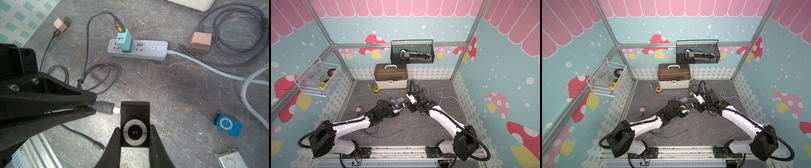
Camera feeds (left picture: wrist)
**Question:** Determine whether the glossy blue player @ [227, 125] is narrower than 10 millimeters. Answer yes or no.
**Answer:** no

